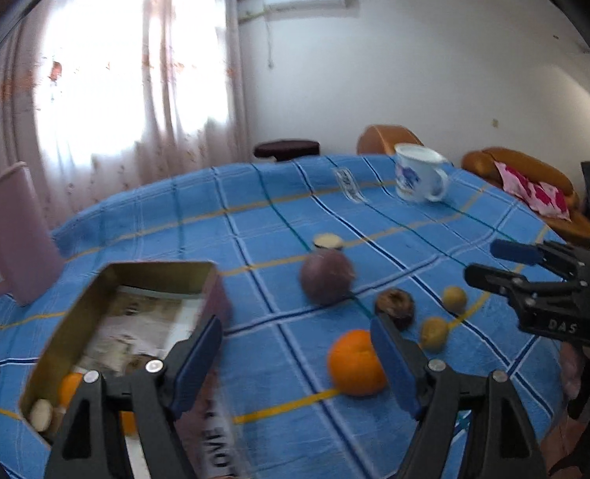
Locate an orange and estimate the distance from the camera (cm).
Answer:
[355,363], 13.1 cm

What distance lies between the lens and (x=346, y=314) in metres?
0.203

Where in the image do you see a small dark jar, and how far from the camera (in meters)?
(328, 241), 0.255 meters

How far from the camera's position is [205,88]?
5.257 ft

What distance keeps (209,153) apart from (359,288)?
2001 mm

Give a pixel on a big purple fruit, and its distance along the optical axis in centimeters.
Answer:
(327, 276), 19.4 centimeters

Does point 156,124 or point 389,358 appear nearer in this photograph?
point 389,358

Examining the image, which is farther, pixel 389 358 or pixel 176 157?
pixel 176 157

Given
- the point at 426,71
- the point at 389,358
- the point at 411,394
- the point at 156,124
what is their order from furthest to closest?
the point at 426,71 > the point at 156,124 > the point at 389,358 > the point at 411,394

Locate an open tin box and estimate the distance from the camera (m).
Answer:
(144, 295), 0.220 m

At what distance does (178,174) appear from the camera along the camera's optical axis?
140.5cm

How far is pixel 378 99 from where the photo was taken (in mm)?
2040

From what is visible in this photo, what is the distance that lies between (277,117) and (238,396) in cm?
259.2

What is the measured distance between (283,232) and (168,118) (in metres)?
1.412

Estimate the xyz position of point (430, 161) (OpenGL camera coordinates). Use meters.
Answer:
(0.239, 0.142, -0.361)

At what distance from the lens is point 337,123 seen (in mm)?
2253

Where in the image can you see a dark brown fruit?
(396, 306)

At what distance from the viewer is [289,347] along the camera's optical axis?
0.173m

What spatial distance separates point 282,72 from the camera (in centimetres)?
205.6

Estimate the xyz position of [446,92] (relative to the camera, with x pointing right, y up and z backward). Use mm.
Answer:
(1587, 1590, -1813)

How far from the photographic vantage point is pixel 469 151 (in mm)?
2037

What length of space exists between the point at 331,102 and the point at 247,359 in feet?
8.282
